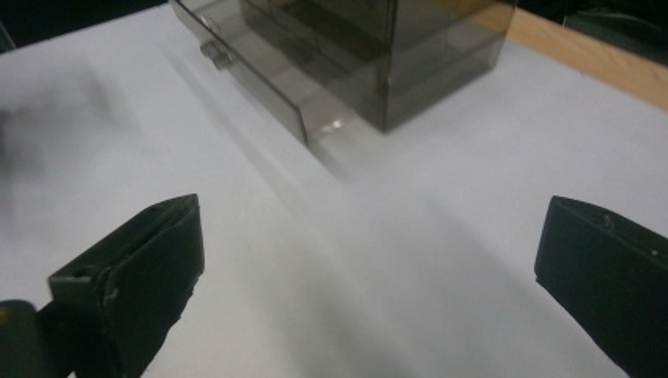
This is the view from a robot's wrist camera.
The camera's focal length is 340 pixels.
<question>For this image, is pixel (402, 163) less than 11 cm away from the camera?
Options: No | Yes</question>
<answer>No</answer>
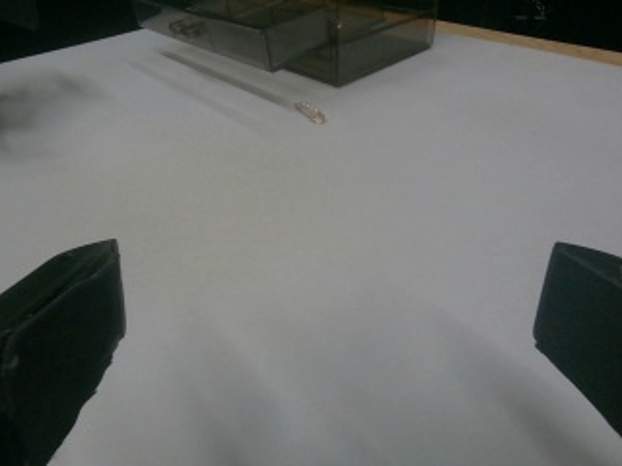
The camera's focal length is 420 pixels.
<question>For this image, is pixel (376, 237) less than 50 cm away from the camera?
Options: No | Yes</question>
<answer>Yes</answer>
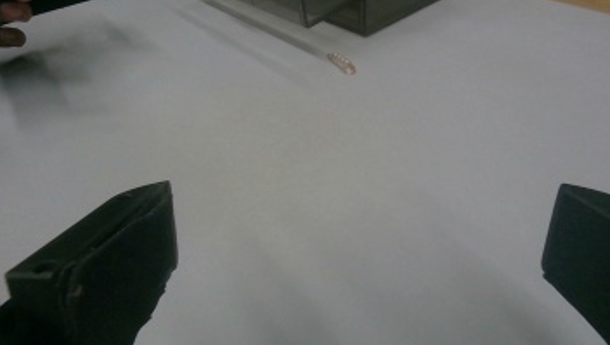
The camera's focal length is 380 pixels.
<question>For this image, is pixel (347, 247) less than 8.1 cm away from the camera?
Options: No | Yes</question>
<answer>No</answer>
